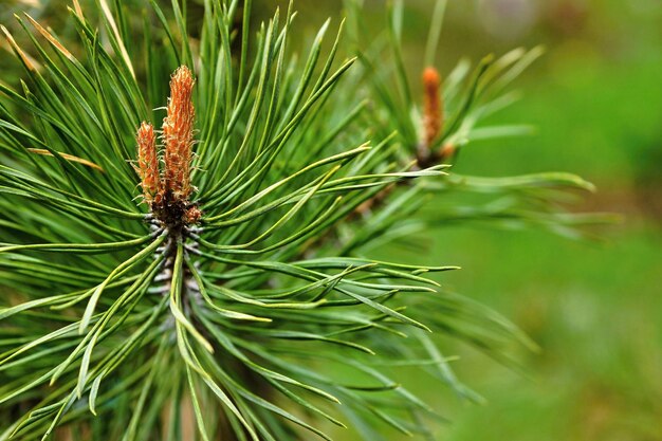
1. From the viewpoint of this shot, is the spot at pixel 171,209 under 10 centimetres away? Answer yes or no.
no
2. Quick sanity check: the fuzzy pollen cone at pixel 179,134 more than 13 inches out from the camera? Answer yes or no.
no
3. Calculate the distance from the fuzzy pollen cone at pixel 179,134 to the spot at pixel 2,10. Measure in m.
0.096 metres
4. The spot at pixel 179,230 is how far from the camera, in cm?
22.0 centimetres
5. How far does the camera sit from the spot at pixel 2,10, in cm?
28.0 centimetres
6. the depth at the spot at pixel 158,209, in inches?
8.5 inches
